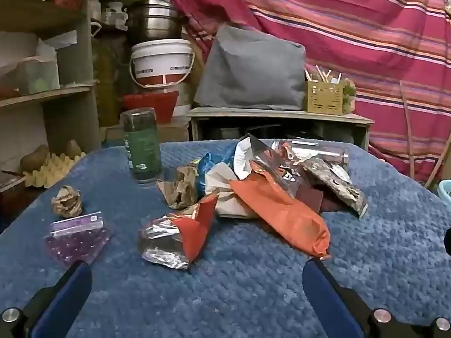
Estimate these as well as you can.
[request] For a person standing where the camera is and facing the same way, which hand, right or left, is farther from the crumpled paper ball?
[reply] Right.
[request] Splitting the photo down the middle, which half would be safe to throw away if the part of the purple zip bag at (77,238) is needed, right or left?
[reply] Right.
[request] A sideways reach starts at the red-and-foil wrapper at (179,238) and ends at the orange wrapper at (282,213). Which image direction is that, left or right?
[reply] Right.
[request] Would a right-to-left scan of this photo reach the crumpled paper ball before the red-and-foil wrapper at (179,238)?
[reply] No.
